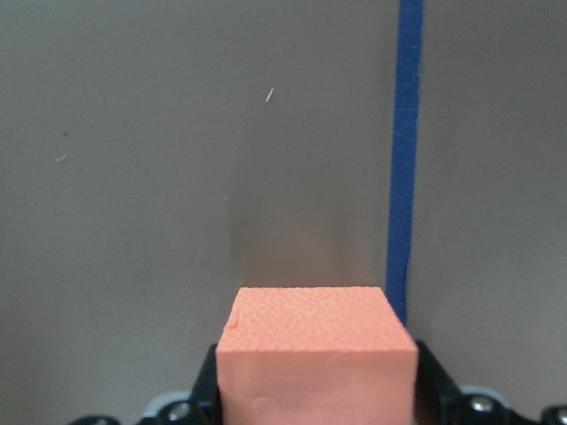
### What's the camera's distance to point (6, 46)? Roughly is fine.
17cm

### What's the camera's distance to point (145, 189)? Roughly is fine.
17cm

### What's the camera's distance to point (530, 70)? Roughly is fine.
17cm

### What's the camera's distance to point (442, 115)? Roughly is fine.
17cm

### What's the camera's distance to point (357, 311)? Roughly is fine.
15cm

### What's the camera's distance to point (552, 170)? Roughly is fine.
17cm

